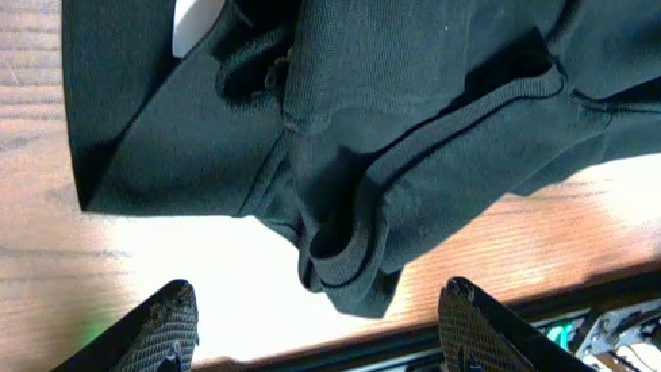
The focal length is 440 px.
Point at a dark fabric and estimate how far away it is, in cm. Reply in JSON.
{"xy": [510, 35], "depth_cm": 22.2}
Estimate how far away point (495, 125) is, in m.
0.233
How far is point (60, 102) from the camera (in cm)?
17.8
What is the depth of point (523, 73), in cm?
22.8
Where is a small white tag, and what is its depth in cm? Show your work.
Pixel: (200, 2)
Edge pixels: (175, 20), (214, 24)
Apparent size = √((214 − 175)² + (24 − 20)²) = 39 px
Actual size ≈ 1.5 cm
Depth = focal length × actual size / apparent size = 440 × 1.5 / 39 = 16.9 cm
